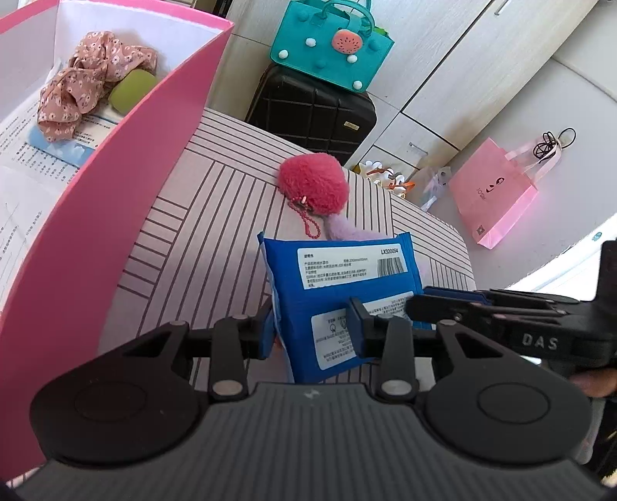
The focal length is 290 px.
Prompt: For the log: distance between point (220, 168) and point (464, 70) in cm? Round it. Tell me briefly.
Response: About 99 centimeters, straight-line.

Prompt: Find the red fluffy pompom and give the pixel.
Response: (314, 183)

Prompt: Tell me which of point (220, 192) and point (437, 137) is more distant from the lens. Tell me briefly.
Response: Point (437, 137) is farther.

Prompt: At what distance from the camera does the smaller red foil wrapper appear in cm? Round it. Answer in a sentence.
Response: I don't see any smaller red foil wrapper in this image.

Prompt: what depth is the blue soft packet at
(in cm) Round it. Tell me briefly.
Response: Depth: 15 centimeters.

